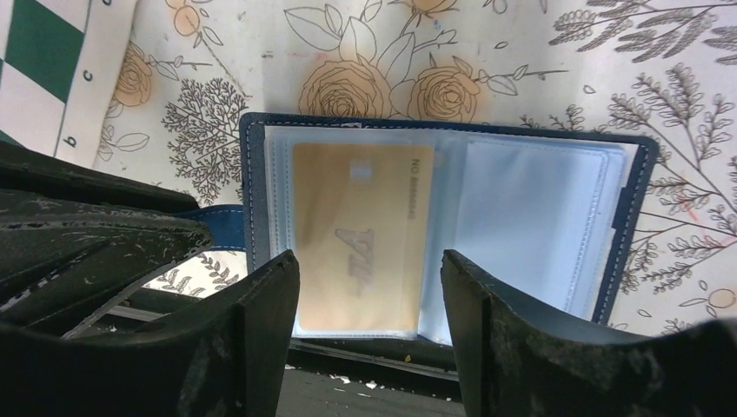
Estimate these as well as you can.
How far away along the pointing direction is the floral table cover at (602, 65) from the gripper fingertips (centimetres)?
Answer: 4.4 cm
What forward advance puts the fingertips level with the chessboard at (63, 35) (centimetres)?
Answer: 9.1 cm
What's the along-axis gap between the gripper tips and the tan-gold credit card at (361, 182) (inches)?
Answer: 0.8 in
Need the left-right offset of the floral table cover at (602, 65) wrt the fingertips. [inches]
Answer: 3.3 in to the right
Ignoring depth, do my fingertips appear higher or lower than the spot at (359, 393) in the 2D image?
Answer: higher
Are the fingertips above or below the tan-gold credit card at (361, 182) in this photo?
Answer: below
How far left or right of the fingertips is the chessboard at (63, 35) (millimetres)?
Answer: 142 mm to the left
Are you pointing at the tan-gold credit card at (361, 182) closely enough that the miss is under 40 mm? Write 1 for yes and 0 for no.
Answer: 1
